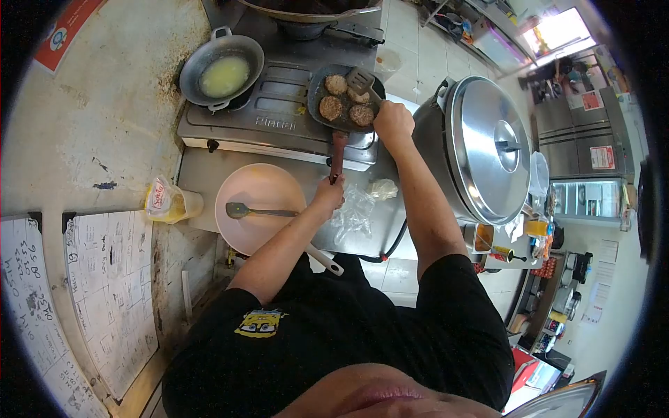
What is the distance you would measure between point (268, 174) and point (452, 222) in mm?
597

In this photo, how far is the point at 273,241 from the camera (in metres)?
0.472

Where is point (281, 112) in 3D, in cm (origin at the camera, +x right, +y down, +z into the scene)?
(-14.2, -31.2, 62.5)

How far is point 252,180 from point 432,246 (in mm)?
619

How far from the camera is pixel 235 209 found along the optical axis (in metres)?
0.686

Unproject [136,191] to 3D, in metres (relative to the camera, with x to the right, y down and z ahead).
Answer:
(-0.561, -0.058, 0.449)

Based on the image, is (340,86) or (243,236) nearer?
(340,86)

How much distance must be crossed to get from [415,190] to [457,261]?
0.159 metres

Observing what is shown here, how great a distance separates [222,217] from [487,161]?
2.745ft

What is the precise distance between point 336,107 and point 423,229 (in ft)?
1.483

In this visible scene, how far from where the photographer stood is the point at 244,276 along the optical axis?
41.9 cm

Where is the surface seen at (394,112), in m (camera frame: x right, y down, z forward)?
(0.146, -0.212, 0.413)

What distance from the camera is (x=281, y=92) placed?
63.0 centimetres

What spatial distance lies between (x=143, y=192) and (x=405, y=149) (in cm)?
73.3

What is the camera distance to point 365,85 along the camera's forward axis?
57.5 cm

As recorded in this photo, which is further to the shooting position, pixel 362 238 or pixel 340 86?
pixel 362 238

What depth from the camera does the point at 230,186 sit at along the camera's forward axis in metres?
0.683

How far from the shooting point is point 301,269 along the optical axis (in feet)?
1.875

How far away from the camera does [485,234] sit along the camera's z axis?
0.866 meters

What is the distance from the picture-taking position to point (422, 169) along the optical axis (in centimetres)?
39.2
